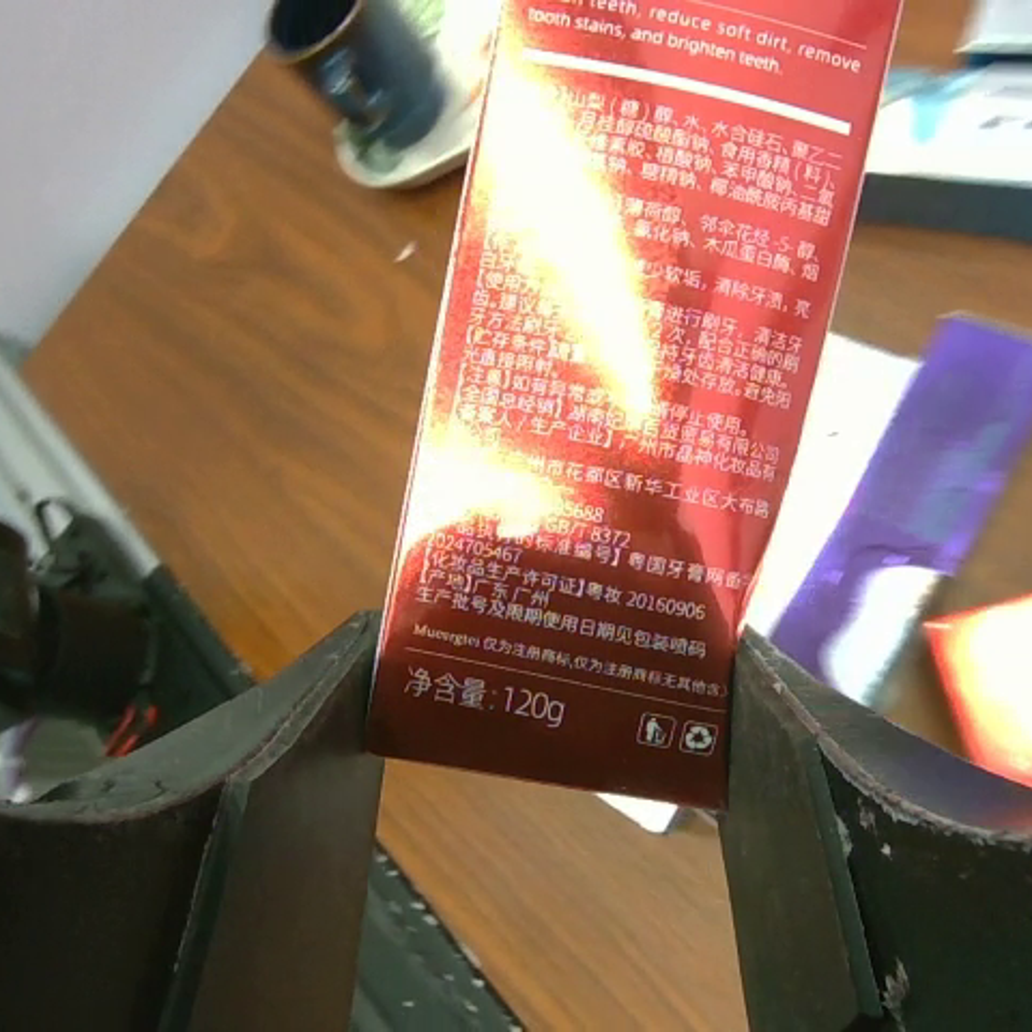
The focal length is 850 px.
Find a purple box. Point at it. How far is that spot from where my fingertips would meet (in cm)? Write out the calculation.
Where the fingertips would meet: at (548, 631), depth ≈ 14.9 cm
Purple box: at (985, 381), depth ≈ 27.3 cm
Ahead = object depth - fingertip depth = 27.3 - 14.9 = 12.4 cm
Right of the fingertips ≈ 14.1 cm
Down from the fingertips ≈ -6.6 cm
Total distance = √(ahead² + right² + down²) = √(12.4² + 14.1² + (-6.6)²) = 19.9 cm
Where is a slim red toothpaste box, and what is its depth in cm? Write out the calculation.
Location: (661, 194)
Opposite edges: (438, 334), (802, 411)
Size in the image = √((802 - 438)² + (411 - 334)²) = 372 px
Actual size ≈ 5.1 cm
Distance from the camera = focal length × actual size / size in the image = 850 × 5.1 / 372 = 11.7 cm
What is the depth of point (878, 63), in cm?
11.5
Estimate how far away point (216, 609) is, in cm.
44.1
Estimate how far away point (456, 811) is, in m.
0.358
